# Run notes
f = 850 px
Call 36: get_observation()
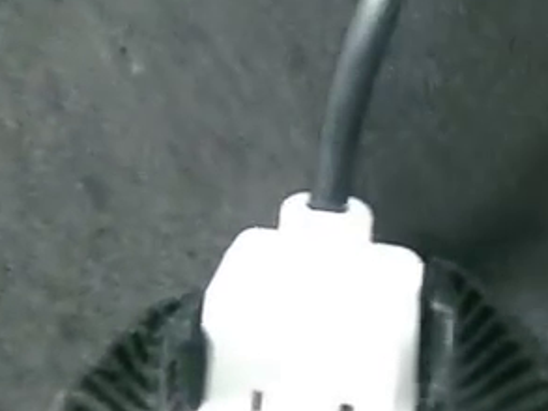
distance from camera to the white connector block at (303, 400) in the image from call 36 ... 5 in
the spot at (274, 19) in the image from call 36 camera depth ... 6 in
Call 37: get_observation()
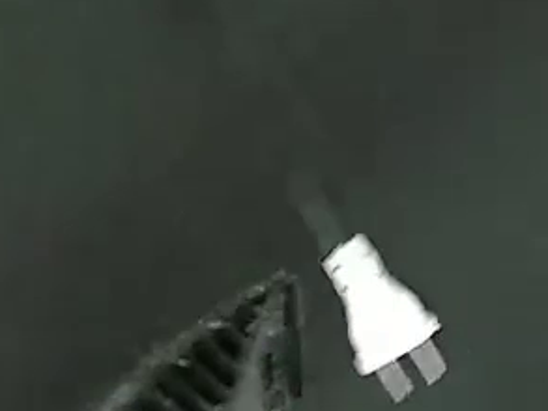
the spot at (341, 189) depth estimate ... 10 in
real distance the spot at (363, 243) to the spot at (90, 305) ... 3 in
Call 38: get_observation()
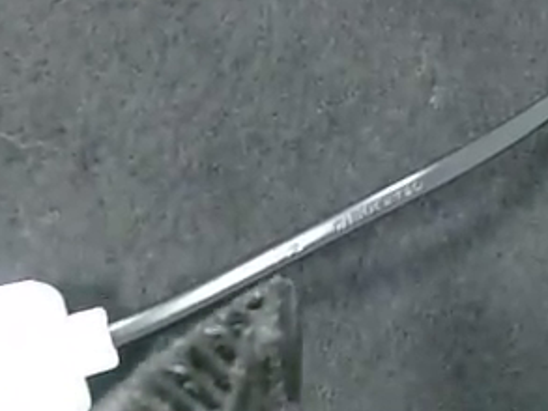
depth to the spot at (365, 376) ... 7 in
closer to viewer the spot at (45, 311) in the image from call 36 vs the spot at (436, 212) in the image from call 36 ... the spot at (436, 212) in the image from call 36
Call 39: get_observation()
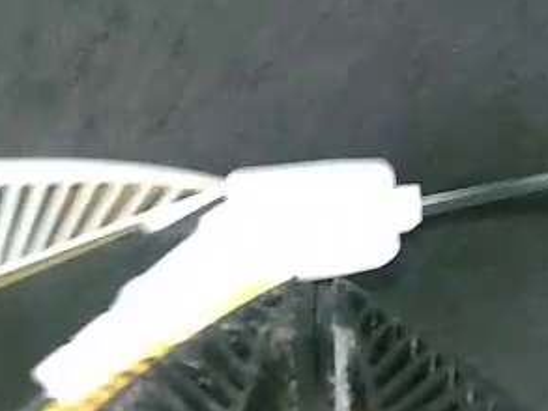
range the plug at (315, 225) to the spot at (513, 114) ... 3 in
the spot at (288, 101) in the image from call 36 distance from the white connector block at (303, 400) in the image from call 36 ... 2 in
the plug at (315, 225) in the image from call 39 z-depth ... 9 in
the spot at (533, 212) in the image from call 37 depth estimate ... 11 in
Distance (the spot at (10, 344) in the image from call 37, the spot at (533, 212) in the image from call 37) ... 7 in
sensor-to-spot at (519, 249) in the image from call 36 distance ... 5 in
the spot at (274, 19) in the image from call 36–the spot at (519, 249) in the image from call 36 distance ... 2 in
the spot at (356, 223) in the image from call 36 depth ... 5 in
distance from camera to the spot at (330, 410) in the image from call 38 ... 7 in
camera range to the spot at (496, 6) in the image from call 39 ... 9 in
